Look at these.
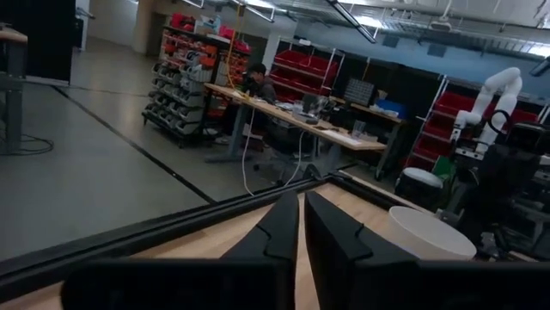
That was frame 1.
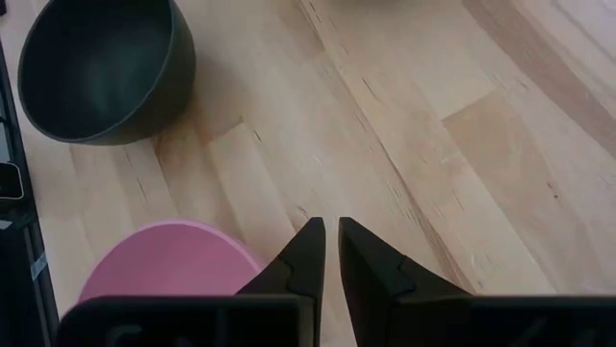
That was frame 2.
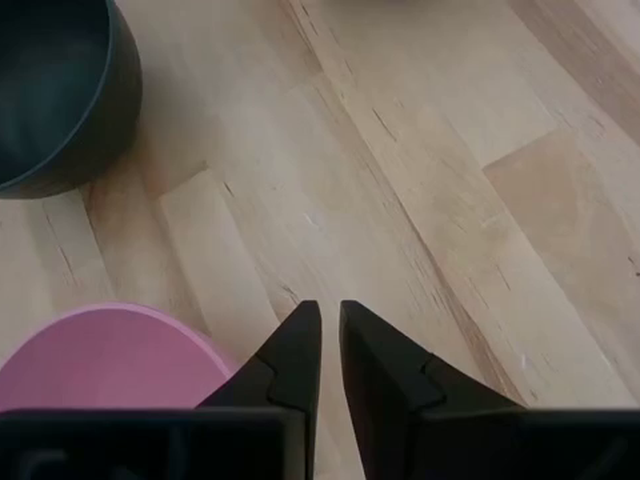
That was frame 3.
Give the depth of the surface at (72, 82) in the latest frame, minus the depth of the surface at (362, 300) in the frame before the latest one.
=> 0.7 feet
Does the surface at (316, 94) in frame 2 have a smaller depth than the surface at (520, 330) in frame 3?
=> no
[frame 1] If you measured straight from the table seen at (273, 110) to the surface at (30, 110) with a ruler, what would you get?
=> 7.8 feet
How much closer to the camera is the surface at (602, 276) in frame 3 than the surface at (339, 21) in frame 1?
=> 14.2 feet
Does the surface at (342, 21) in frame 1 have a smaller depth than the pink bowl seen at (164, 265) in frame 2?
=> no
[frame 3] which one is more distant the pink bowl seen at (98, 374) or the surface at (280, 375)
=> the pink bowl seen at (98, 374)
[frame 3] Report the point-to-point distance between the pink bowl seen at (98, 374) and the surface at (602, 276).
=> 0.9 feet
